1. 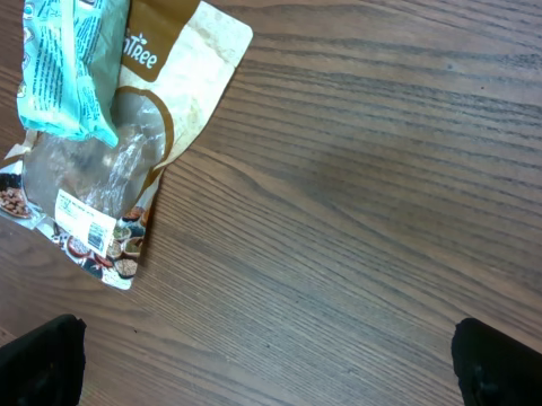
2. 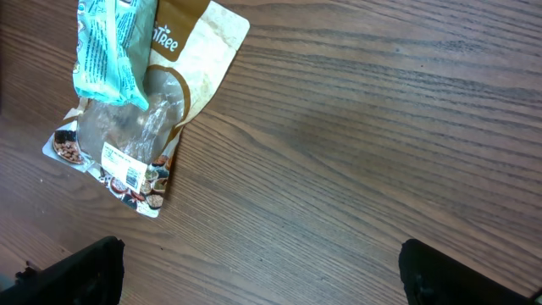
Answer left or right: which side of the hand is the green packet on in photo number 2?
Left.
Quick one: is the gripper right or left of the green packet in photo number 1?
Right.
